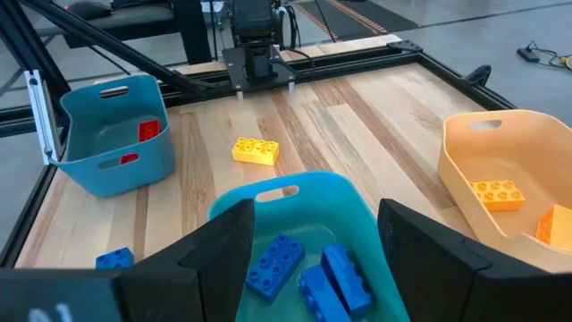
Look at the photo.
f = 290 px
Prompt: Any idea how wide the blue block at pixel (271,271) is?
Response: 1.3 in wide.

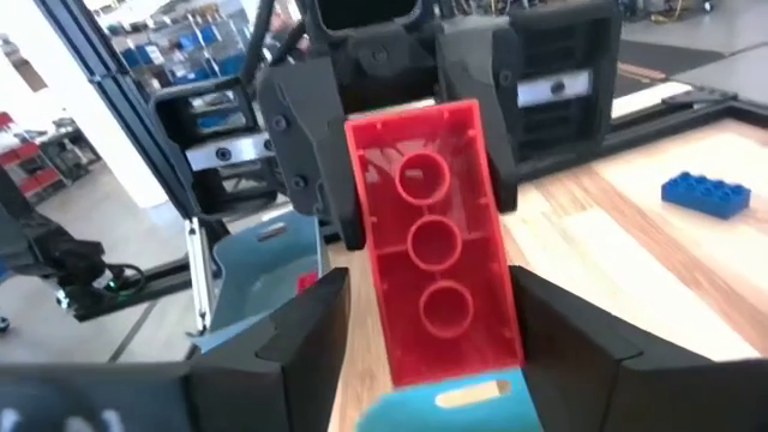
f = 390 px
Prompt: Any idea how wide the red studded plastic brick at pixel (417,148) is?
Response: 1.2 in wide.

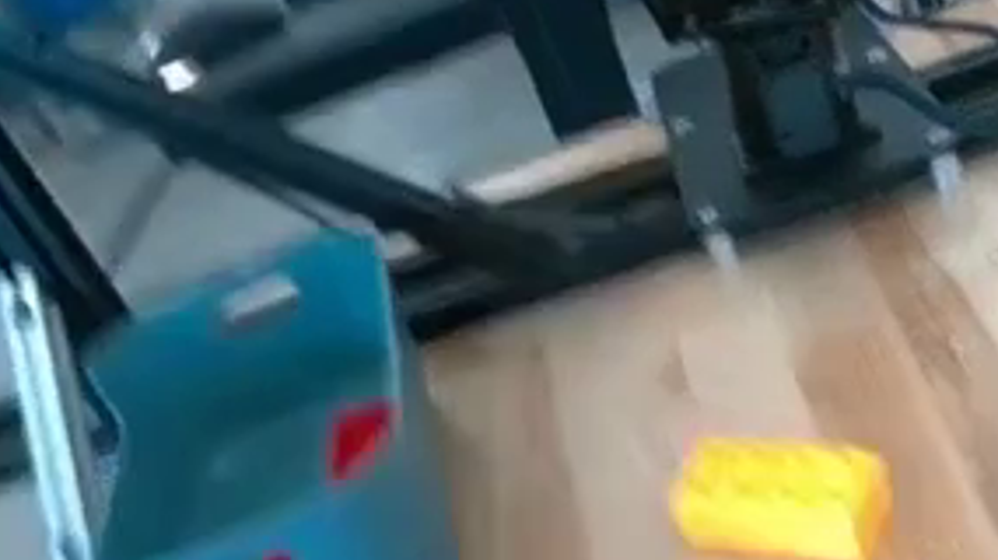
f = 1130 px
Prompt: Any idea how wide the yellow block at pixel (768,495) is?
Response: 1.5 in wide.

